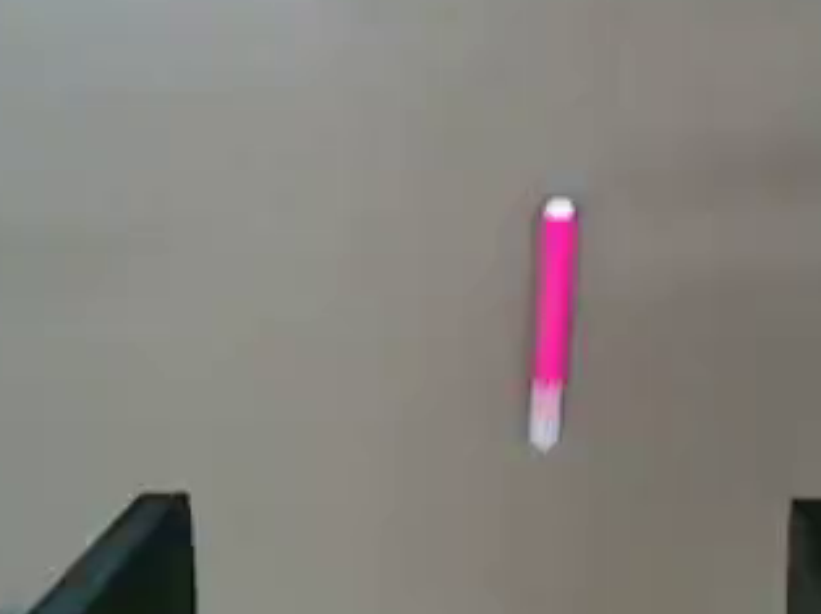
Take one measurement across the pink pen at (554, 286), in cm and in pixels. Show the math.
Actual size ≈ 13.8 cm
Edges: (547, 450), (559, 197)
Size in pixels = √((559 - 547)² + (450 - 197)²) = 253 px
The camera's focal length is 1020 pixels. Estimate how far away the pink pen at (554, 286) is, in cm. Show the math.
Distance = focal length × actual size / size in pixels = 1020 × 13.8 / 253 = 55.6 cm
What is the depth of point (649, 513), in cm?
55.3
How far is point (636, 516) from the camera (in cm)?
55.3
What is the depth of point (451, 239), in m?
0.518
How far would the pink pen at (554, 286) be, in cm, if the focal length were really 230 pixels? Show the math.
Distance = focal length × actual size / size in pixels = 230 × 13.8 / 253 = 12.5 cm
